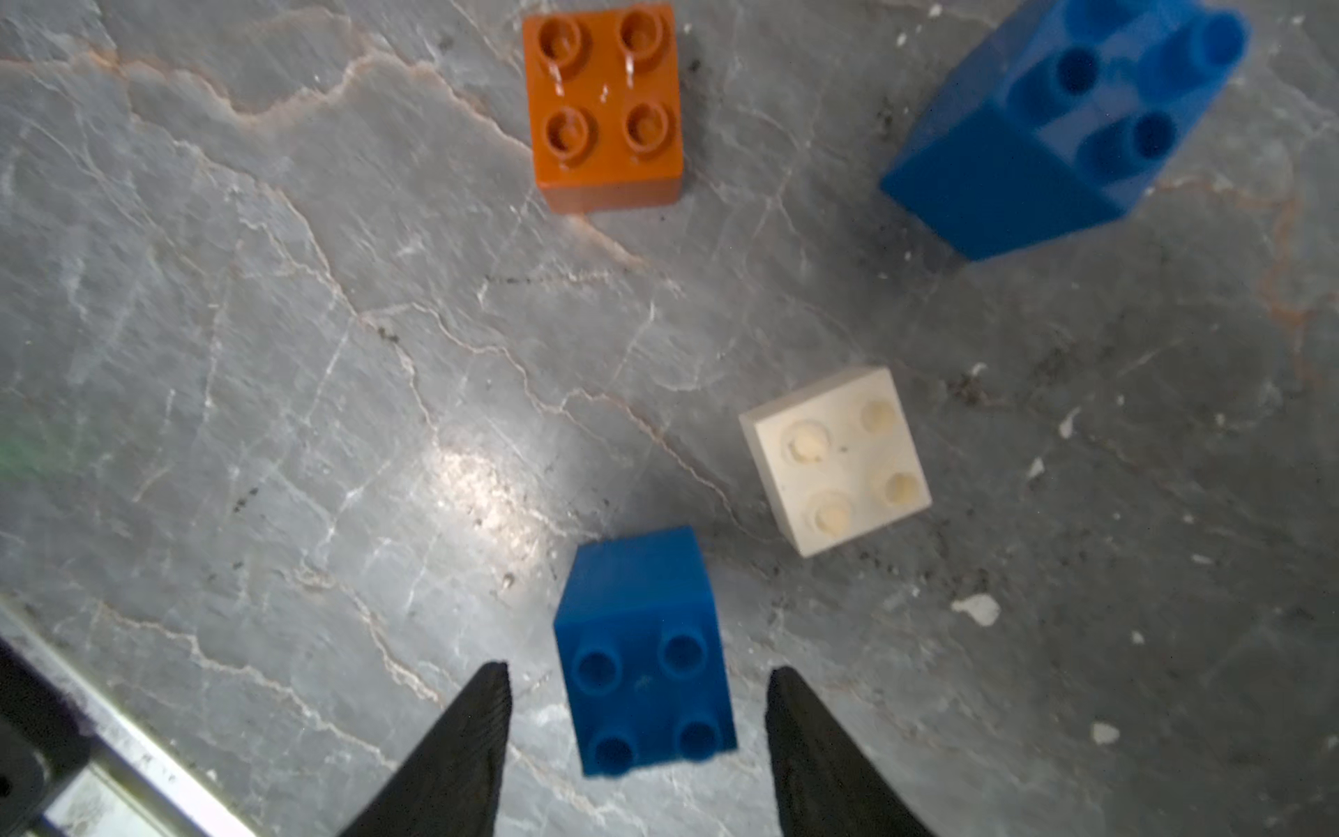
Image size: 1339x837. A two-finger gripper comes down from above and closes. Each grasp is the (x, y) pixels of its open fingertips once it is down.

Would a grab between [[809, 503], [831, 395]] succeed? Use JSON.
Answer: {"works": false, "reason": "too_narrow"}

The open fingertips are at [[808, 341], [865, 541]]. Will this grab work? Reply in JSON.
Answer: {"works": true}

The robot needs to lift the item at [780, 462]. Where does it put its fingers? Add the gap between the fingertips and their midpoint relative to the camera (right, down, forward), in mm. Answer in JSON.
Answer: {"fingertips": [[717, 496], [925, 407]], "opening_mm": 54, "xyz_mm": [43, 8, 114]}

